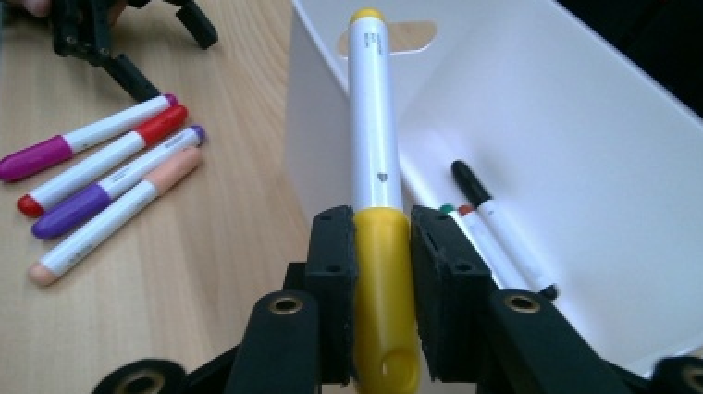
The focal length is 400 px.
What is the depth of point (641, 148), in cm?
23.8
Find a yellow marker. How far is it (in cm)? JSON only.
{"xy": [387, 341], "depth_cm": 8.4}
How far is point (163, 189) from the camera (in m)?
0.29
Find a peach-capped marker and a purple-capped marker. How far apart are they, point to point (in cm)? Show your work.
Peach-capped marker: pixel (60, 259), depth ≈ 24.0 cm
Purple-capped marker: pixel (84, 204), depth ≈ 26.0 cm
Gap across the image ≈ 3.4 cm
Depth gap = 26.0 - 24.0 = 2.0 cm
Total distance = √(gap across the image² + depth gap²) = √(3.4² + 2.0²) = 3.9 cm
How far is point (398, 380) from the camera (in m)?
0.08
